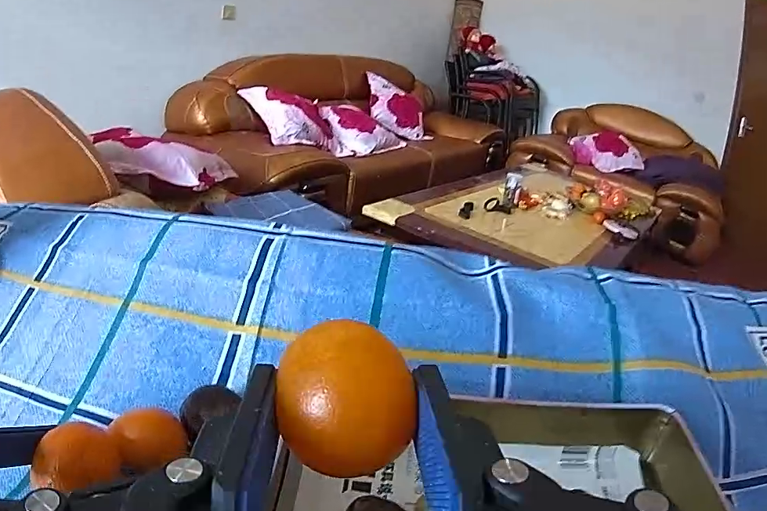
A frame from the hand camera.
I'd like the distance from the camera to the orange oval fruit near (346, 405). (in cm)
Around 10.1 cm.
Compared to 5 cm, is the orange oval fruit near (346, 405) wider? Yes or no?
No.
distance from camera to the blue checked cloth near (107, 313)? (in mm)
Around 278 mm.
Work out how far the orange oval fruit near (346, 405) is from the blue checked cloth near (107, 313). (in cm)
Around 23.2 cm.
